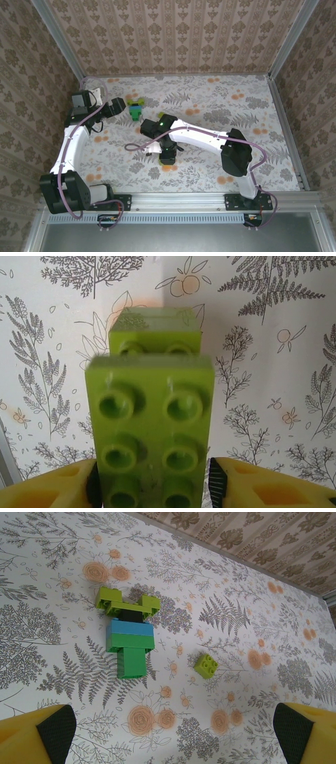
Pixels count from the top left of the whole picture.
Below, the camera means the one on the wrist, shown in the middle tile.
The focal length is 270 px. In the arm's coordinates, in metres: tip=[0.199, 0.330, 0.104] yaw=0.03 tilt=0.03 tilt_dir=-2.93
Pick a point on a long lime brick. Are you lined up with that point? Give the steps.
Long lime brick: pixel (153, 431)
Going straight down, the gripper lands at: (156, 471)
Offset right in the picture ≈ 0.000 m
Offset up in the picture ≈ 0.023 m
Picture right, in the arm's axes = (cos(yaw), sin(yaw)) = (cos(0.03), sin(0.03)) = (1.000, 0.030)
Picture up, in the arm's axes = (-sin(yaw), cos(yaw)) = (-0.030, 1.000)
Move = offset right × picture right + offset up × picture up = 0.000 × (1.000, 0.030) + 0.023 × (-0.030, 1.000) = (-0.001, 0.023) m
Goal = tip + move = (0.199, 0.330) + (-0.001, 0.023) = (0.198, 0.353) m
Length of the move = √((-0.001)² + 0.023²) = 0.023 m
Lined up (within 0.02 m)? 0.023 ≥ 0.02, so no
